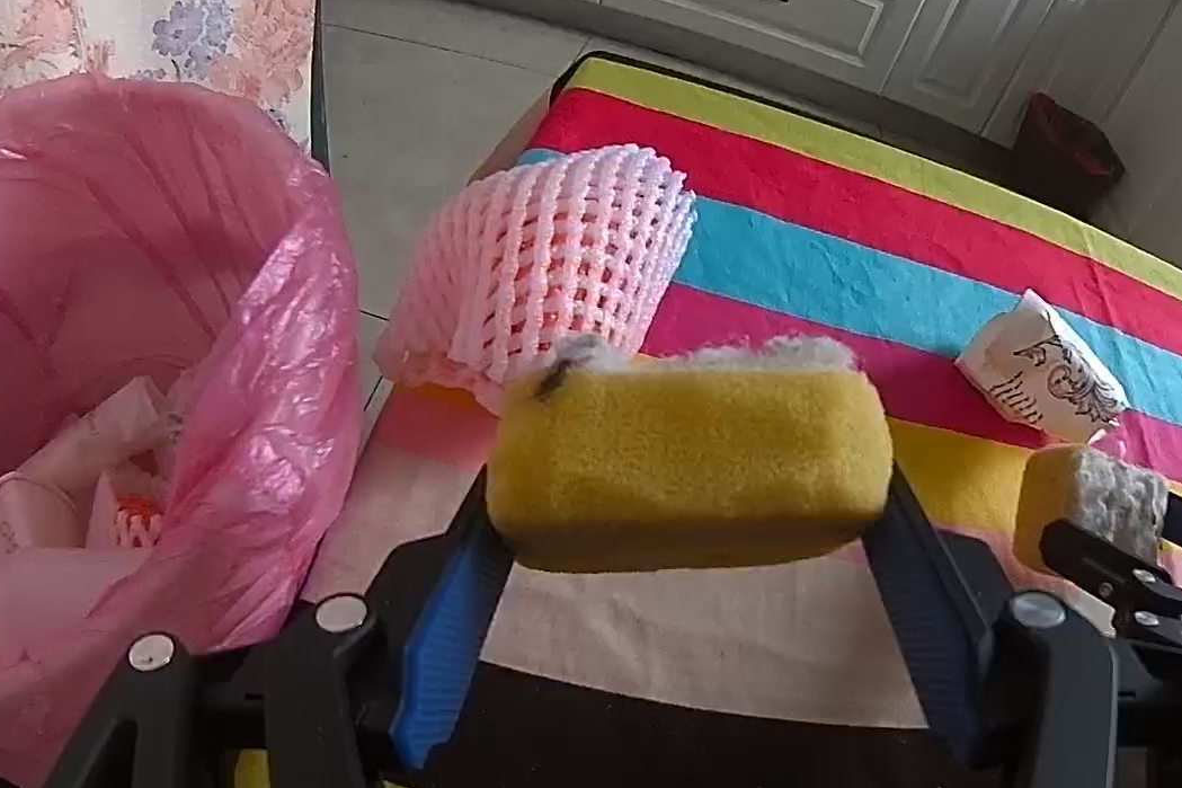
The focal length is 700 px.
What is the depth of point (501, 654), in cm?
18.2
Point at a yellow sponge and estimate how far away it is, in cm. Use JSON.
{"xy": [652, 467], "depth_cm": 9.7}
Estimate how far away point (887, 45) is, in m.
1.558
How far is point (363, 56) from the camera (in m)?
1.415
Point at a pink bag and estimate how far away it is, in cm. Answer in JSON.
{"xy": [189, 222], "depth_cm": 23.6}
